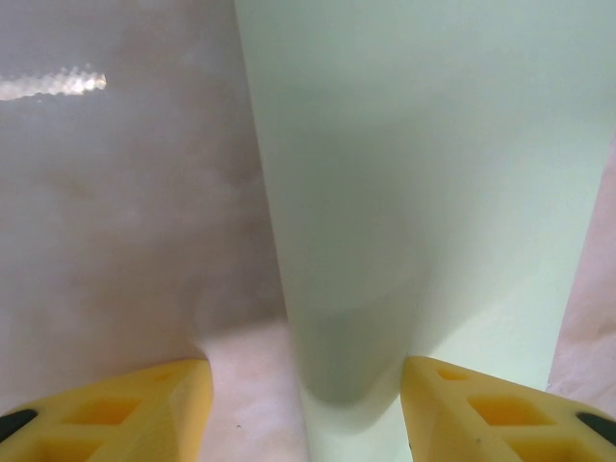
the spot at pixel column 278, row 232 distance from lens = 80 mm
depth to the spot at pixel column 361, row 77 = 70 mm
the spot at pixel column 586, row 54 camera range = 82 mm
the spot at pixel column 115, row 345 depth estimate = 82 mm
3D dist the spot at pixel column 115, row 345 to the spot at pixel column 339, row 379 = 56 mm
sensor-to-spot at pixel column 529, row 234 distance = 101 mm
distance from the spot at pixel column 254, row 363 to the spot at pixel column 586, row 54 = 104 mm
